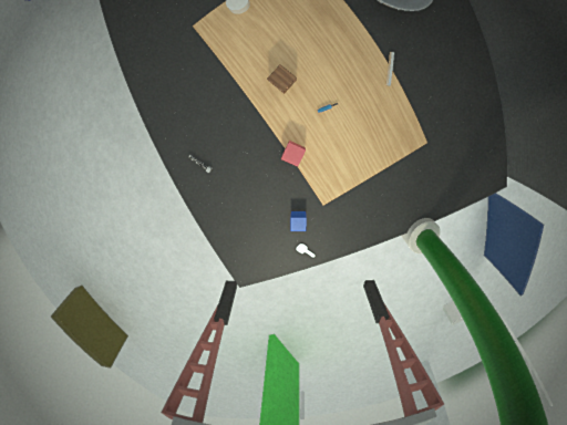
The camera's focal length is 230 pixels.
Work out how far the cap located at [237, 6] is from the camera's viewpoint. (Unit: centimeters) Number only.
28.9
Say which is nearer to the lens: the bolt located at [199, 163] or the key located at [303, 248].
bolt
Of the block located at [294, 153] and the spot at [102, 86], which has the smaller depth?
block located at [294, 153]
What is the depth value of the plug located at [326, 107], in centimeters? Number only.
37.9
What's the depth of the spot at [204, 7] in this frame, in centimeters? Number only.
30.1
What's the distance between the cube located at [298, 220] and the cap located at [237, 6], in centimeters? Number only.
43.1
Quick check: how far is the key located at [303, 248] from the spot at [237, 23], in centimeters? Number only.
48.7
What's the distance to the spot at [307, 345] from the camera position, in centimeters? Number only.
190.8
